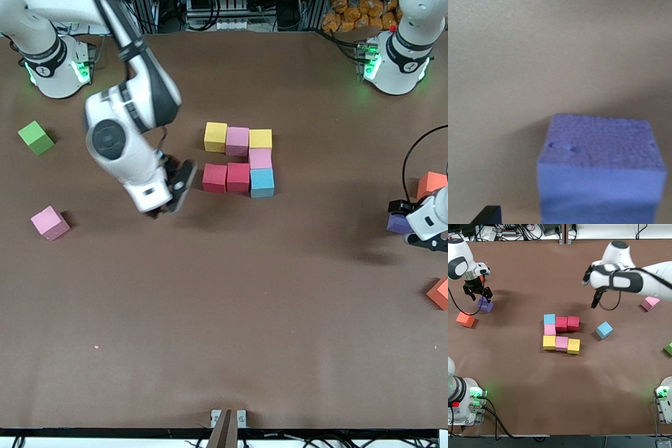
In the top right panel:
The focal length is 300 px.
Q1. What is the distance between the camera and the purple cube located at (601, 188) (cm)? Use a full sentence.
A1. The purple cube located at (601, 188) is at a depth of 14.4 cm.

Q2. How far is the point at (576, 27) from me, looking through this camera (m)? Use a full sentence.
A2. The range from the camera to the point at (576, 27) is 0.171 m.

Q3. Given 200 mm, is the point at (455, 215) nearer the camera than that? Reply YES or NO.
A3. NO

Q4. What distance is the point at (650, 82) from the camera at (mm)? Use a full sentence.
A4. The camera sees the point at (650, 82) at a depth of 179 mm.

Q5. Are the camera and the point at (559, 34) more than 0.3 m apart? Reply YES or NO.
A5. NO

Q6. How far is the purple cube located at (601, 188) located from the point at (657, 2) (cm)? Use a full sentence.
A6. The real-world distance between the purple cube located at (601, 188) and the point at (657, 2) is approximately 10.5 cm.

